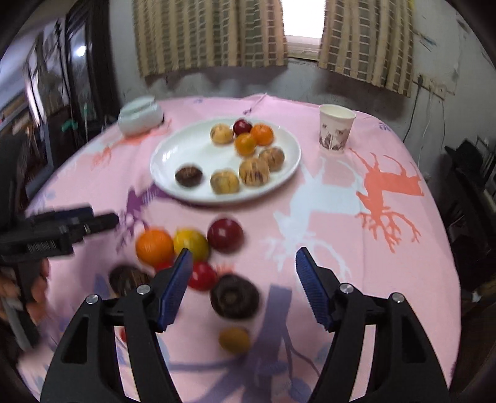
**Question:** Estimate the distance between the camera and the paper cup at (x=336, y=133).
**Answer:** 29.9 centimeters

**Question:** Can I get the width of the dark red plum at (x=225, y=234)?
**Answer:** 4.0 centimeters

**Question:** I'd like the distance from the camera to the white oval plate at (x=174, y=155).
**Answer:** 34.0 centimeters

